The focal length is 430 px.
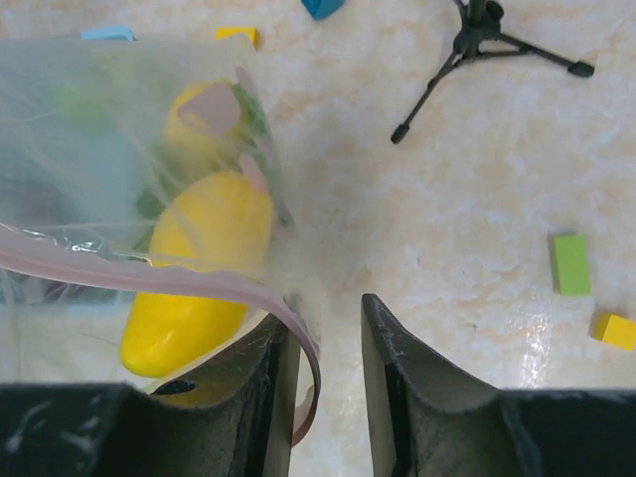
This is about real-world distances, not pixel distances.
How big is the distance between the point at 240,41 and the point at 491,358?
17.16 inches

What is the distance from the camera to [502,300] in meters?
0.40

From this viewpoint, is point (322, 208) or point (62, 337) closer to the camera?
point (322, 208)

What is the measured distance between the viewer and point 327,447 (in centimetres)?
43.0

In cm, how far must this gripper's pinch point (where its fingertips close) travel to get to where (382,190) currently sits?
31.1

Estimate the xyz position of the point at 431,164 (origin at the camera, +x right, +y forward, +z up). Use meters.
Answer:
(0.117, 0.434, 0.075)

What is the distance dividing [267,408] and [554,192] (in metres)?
0.40

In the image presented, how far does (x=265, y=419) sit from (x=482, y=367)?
0.37m

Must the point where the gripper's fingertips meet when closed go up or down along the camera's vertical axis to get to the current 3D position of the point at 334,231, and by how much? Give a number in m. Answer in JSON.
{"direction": "up", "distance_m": 0.029}

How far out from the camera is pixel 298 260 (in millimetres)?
459

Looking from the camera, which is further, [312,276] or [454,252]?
[312,276]

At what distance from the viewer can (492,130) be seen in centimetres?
42.0

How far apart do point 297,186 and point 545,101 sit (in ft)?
0.87

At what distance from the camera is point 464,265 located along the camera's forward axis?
0.41 metres

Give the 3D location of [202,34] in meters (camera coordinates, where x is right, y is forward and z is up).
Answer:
(-0.140, 0.528, 0.248)

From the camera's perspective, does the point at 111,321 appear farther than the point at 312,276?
Yes

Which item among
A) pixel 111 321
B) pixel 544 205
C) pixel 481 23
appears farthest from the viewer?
pixel 111 321

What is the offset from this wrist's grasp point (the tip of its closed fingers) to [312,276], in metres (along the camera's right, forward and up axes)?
(-0.010, 0.304, -0.019)

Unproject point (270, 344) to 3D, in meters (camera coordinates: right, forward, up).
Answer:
(-0.011, 0.099, -0.024)

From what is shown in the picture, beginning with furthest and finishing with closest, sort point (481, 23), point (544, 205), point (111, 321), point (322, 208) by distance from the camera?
point (111, 321) > point (322, 208) > point (544, 205) > point (481, 23)

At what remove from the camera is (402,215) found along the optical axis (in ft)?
1.43

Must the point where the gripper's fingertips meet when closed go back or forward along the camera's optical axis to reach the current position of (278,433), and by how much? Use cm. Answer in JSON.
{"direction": "back", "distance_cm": 4.5}

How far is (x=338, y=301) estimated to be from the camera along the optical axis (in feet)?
1.46

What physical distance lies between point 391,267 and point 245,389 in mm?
371

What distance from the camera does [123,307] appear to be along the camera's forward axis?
498 mm

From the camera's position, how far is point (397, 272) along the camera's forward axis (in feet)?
1.41

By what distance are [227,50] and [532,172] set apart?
36.2cm
